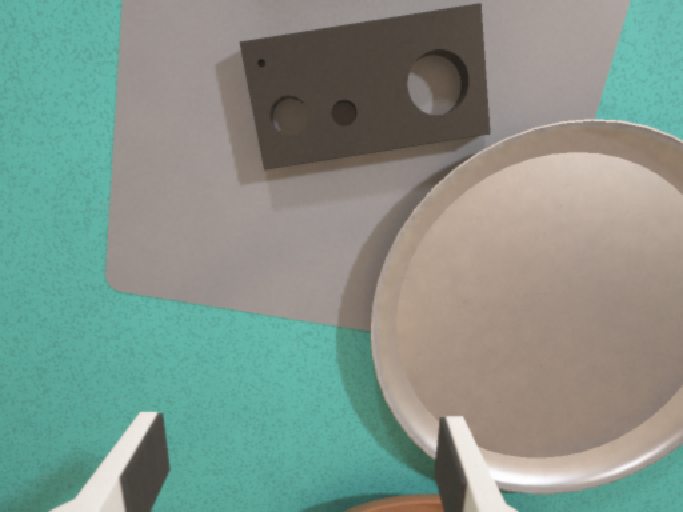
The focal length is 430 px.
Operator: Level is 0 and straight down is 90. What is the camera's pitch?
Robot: Approximately 76 degrees.
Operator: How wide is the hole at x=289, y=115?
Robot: Approximately 24mm.
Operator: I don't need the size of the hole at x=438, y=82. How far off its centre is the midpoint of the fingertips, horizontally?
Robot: Approximately 154mm.
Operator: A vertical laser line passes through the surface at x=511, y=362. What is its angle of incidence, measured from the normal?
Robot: Approximately 0 degrees.
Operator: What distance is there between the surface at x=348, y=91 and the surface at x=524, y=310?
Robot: Approximately 198mm.
